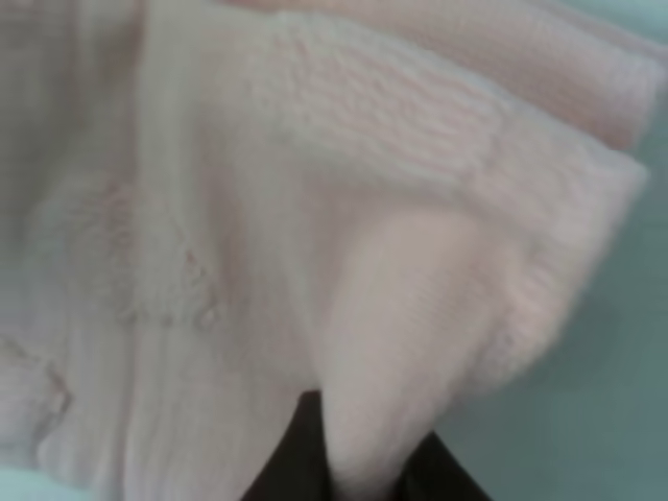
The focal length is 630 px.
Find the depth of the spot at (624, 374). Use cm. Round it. 14cm
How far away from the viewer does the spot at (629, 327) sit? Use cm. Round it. 14cm
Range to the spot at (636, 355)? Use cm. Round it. 14cm
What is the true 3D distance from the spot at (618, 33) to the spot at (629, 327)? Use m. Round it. 0.06m
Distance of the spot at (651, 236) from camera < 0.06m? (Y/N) N
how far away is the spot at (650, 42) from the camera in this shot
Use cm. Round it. 12cm
